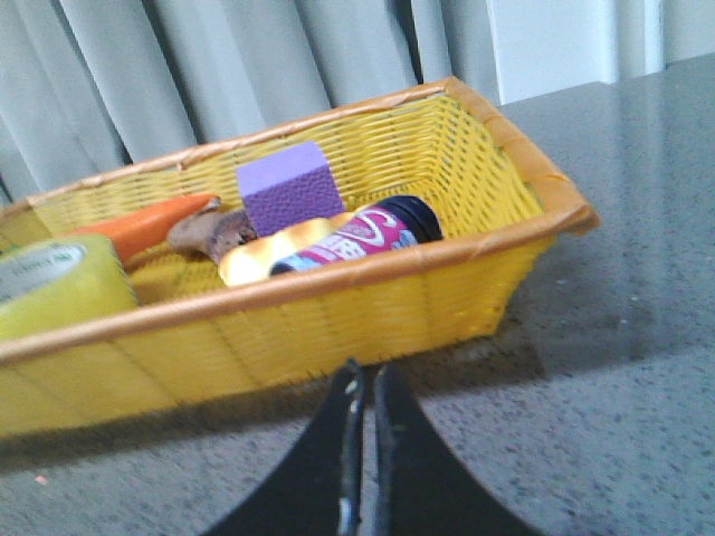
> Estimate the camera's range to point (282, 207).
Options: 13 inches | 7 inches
13 inches
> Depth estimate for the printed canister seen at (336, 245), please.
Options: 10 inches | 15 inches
10 inches
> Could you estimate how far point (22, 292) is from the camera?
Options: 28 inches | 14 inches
14 inches
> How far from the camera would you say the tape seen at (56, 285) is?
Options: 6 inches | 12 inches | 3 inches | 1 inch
12 inches
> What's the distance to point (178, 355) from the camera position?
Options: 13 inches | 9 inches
9 inches
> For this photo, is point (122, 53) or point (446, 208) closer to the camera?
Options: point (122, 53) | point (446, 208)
point (446, 208)
